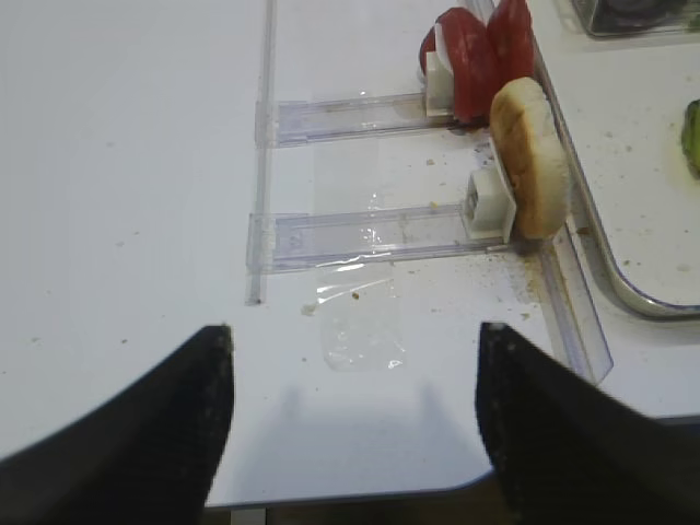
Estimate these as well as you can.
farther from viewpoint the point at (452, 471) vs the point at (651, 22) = the point at (651, 22)
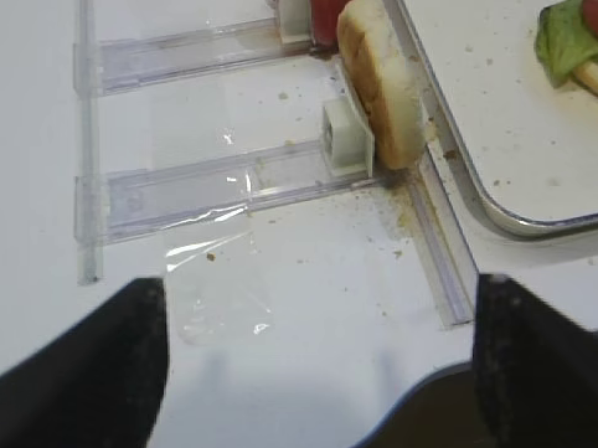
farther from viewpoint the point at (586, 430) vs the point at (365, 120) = the point at (365, 120)
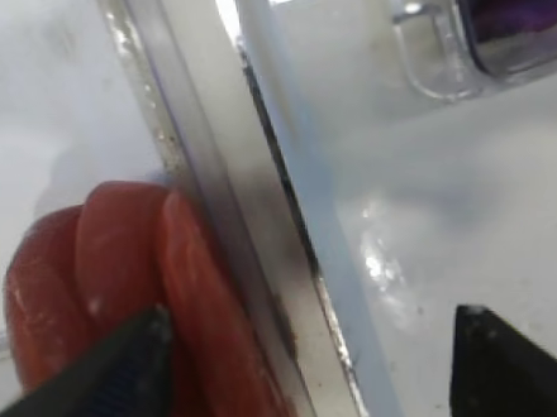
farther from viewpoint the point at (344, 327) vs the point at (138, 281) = the point at (344, 327)
